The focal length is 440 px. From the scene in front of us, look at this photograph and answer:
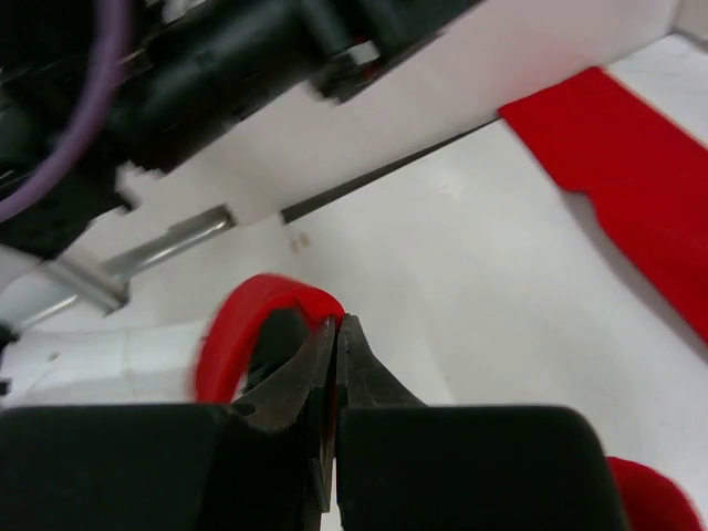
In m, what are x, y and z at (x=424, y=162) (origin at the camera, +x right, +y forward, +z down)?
(0.103, 0.663, -0.162)

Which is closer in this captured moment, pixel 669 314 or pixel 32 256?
pixel 32 256

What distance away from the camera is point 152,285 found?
0.689 metres

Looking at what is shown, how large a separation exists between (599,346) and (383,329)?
0.780ft

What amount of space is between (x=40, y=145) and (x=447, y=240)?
46.7 centimetres

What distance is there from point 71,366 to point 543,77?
0.723m

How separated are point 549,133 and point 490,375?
14.46 inches

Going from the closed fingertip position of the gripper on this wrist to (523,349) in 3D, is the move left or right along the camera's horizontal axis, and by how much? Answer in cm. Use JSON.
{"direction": "right", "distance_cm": 19.0}

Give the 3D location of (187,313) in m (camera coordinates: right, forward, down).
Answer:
(-0.247, 0.638, 0.066)

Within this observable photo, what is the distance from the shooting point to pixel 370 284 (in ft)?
1.897

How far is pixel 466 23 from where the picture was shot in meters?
0.563

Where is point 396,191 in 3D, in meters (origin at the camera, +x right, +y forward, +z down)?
(0.060, 0.648, -0.114)

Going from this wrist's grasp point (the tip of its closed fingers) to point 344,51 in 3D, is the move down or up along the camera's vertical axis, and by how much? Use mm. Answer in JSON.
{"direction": "up", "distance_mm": 121}

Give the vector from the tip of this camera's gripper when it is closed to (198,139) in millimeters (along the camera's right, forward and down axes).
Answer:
(-75, 73, -85)

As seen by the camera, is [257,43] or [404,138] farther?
[404,138]

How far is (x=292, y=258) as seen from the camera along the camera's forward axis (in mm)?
639

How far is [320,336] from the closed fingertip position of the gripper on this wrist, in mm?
28

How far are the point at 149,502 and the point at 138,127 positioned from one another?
209 millimetres

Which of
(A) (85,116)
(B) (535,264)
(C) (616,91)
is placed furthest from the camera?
(C) (616,91)

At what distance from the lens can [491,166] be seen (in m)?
0.622

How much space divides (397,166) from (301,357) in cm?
61.5

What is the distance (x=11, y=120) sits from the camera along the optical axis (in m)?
0.186

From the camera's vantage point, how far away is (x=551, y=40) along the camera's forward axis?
626 mm

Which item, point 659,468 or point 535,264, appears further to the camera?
point 535,264

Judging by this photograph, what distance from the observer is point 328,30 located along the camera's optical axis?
0.657ft

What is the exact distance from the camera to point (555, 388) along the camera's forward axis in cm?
45.0

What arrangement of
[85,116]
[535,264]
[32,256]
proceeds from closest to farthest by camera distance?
1. [85,116]
2. [32,256]
3. [535,264]
